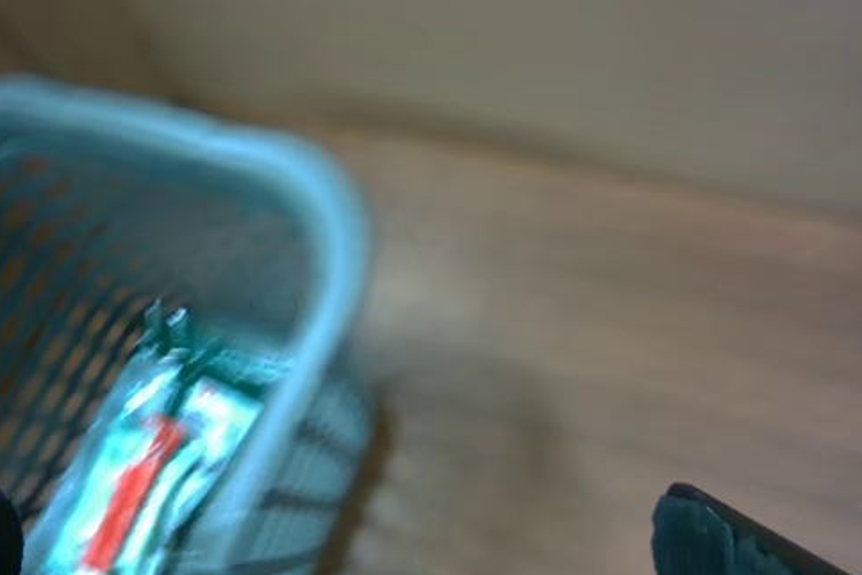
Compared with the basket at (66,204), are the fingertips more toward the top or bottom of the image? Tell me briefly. The fingertips are closer to the bottom edge than the basket at (66,204).
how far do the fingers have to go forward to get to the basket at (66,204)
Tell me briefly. The basket at (66,204): 32.9 cm.
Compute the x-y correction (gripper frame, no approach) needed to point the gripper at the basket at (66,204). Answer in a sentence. Move 20.2 cm left and 3.7 cm down.
